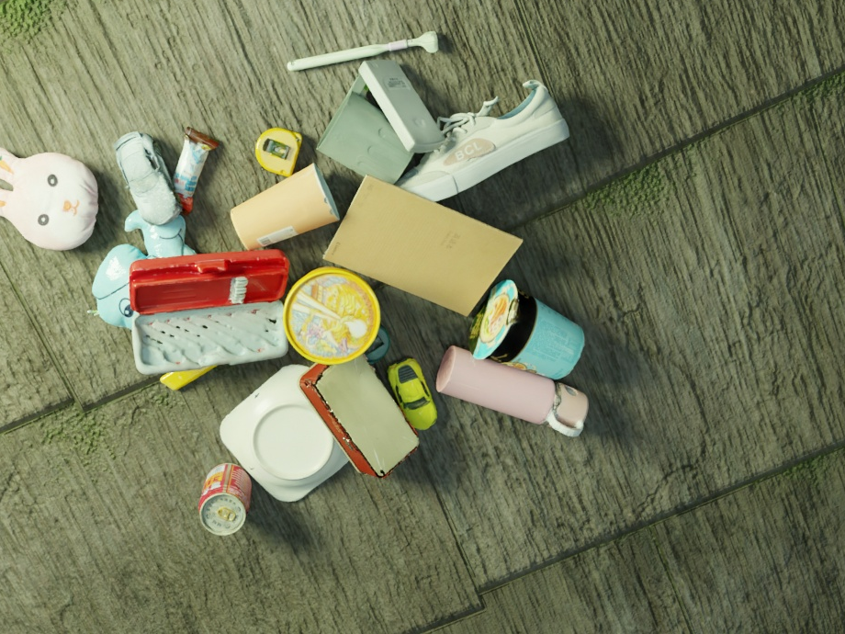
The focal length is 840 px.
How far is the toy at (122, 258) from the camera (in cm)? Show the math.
Edges: (179, 214), (115, 326)
Physical size: about 16.6 cm
Apparent size = sqrt((179 - 115)^2 + (326 - 214)^2) = 129 px
Depth = focal length * physical size / apparent size = 840 * 16.6 / 129 = 108.1 cm
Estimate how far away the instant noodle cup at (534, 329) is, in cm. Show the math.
Edges: (479, 309), (575, 366)
Physical size: about 14.5 cm
Apparent size = sqrt((575 - 479)^2 + (366 - 309)^2) = 112 px
Depth = focal length * physical size / apparent size = 840 * 14.5 / 112 = 108.8 cm
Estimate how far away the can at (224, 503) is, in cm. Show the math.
Edges: (224, 463), (224, 535)
Physical size: about 9.8 cm
Apparent size = 535 - 463 = 72 px
Depth = focal length * physical size / apparent size = 840 * 9.8 / 72 = 114.3 cm
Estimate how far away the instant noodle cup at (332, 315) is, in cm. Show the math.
Edges: (332, 266), (332, 365)
Physical size: about 12.5 cm
Apparent size = 365 - 266 = 99 px
Depth = focal length * physical size / apparent size = 840 * 12.5 / 99 = 106.1 cm
